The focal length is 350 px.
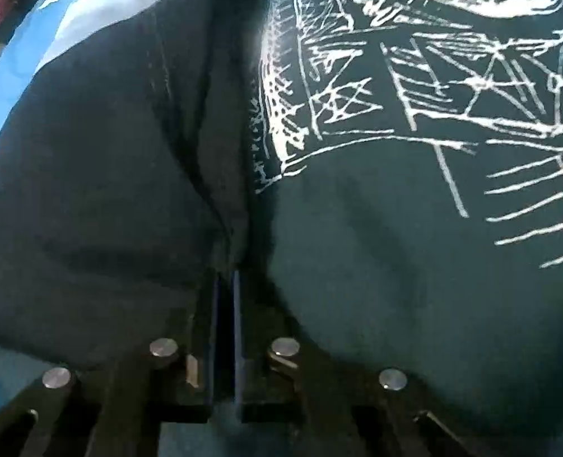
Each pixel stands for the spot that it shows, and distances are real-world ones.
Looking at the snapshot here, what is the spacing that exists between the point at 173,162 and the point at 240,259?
0.160 ft

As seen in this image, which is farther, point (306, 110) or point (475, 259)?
point (306, 110)

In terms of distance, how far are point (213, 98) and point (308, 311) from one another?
0.093 m

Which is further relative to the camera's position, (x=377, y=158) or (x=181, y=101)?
(x=181, y=101)

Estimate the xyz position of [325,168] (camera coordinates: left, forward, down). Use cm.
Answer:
(-1.4, 10.3, -1.8)

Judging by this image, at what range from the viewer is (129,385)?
0.208 ft

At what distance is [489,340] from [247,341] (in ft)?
0.190

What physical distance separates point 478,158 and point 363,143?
0.113ft

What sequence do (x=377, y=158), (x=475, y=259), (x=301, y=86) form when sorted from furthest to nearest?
(x=301, y=86) → (x=377, y=158) → (x=475, y=259)

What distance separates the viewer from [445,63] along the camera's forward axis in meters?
0.084

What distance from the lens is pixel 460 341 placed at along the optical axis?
7.0cm

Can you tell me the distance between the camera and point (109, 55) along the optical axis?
15.2cm

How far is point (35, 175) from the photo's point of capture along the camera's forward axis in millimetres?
149

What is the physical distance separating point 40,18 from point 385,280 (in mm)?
1009

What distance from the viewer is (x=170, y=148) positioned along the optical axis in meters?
0.132

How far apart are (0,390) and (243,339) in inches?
8.62

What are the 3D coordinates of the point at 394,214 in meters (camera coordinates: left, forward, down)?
(-0.030, 0.087, -0.003)

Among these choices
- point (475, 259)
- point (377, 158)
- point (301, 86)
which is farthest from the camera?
point (301, 86)

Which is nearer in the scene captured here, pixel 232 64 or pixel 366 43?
pixel 366 43

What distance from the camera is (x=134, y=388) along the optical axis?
0.063m

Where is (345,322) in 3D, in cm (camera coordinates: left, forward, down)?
(-1.7, 8.9, 2.5)

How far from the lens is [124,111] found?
14.2 cm

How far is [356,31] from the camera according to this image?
104 mm
